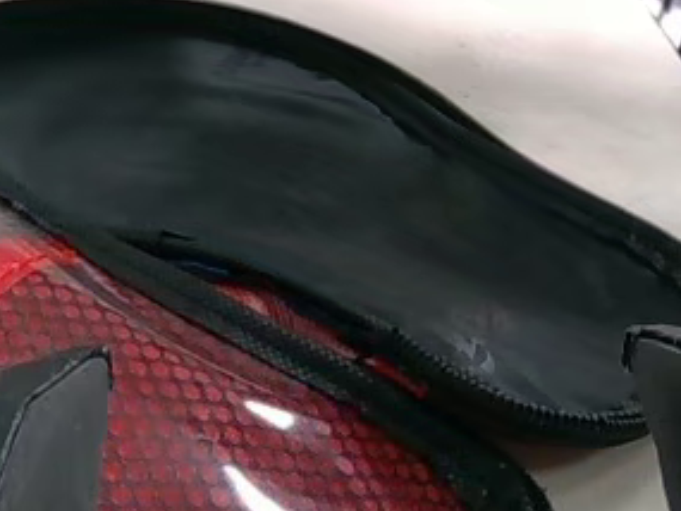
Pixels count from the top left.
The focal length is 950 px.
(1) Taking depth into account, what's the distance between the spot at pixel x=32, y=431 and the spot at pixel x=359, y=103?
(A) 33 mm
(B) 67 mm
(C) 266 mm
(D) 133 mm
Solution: C
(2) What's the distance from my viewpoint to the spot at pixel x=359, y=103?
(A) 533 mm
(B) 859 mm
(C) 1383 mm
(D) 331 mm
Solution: D
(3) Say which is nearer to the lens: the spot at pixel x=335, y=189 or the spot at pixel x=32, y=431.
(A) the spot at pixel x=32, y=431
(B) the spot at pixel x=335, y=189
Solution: A
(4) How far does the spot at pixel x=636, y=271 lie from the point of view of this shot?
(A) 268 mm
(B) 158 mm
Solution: A
